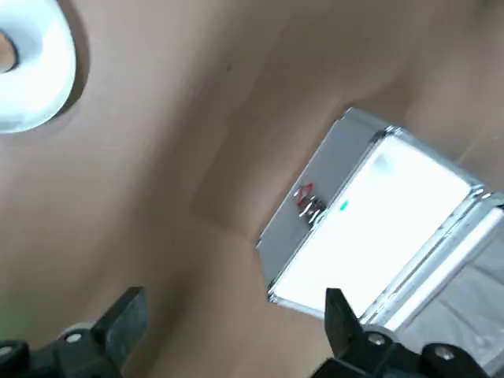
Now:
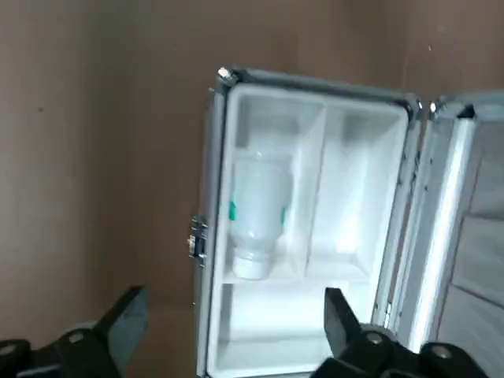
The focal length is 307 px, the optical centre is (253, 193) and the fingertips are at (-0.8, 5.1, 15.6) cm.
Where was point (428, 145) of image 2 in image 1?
[470, 215]
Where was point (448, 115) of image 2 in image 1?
[492, 203]
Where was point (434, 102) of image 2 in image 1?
[490, 193]
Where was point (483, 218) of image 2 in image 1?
[481, 271]
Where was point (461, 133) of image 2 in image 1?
[493, 217]
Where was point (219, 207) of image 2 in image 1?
[336, 198]
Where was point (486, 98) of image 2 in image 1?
out of view
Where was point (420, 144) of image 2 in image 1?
[467, 212]
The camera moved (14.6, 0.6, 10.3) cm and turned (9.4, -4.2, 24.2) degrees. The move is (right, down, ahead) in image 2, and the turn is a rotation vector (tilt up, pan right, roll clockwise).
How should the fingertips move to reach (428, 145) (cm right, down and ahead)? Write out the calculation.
Same point in image 1: (470, 215)
Lens distortion: small
With the camera's turn undone = (470, 215) rotated by (-9.4, 4.2, -24.2) degrees = (505, 165)
Disparity in x = 505 − 428 = 77 px
Pixels from centre = 505 − 253 = 252 px
Depth = (focal length × move right − pixels from centre × move ahead) / disparity = (307 × 14.6 − 252 × 10.3) / 77 = (4482.2 − 2595.6) / 77 = 1886.6 / 77 = 24.5 cm
Right of the camera = (x − centre x) × depth / focal length = (428 − 253) × 24.5 / 307 = 14.0 cm
Down from the camera = (y − centre y) × depth / focal length = (145 − 193) × 24.5 / 307 = -3.8 cm
Offset = (right, down, depth) − fingertips = (14.0, -3.8, 24.5) − (-0.8, 5.1, 15.6) = (14.8, -8.9, 8.9) cm
Would closing now pinch that exact spot? no
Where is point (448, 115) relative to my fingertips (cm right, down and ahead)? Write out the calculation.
Same point in image 1: (492, 203)
Lens distortion: small
With the camera's turn undone = (492, 203) rotated by (-9.4, 4.2, -24.2) degrees = (520, 145)
Disparity in x = 520 − 448 = 72 px
Pixels from centre = 520 − 253 = 267 px
Depth = (focal length × move right − pixels from centre × move ahead) / disparity = (307 × 14.6 − 267 × 10.3) / 72 = (4482.2 − 2750.1) / 72 = 1732.1 / 72 = 24.1 cm
Right of the camera ≈ 15.6 cm
Down from the camera ≈ -6.2 cm
Offset = (right, down, depth) − fingertips = (15.6, -6.2, 24.1) − (-0.8, 5.1, 15.6) = (16.4, -11.3, 8.5) cm
Would closing now pinch that exact spot? no
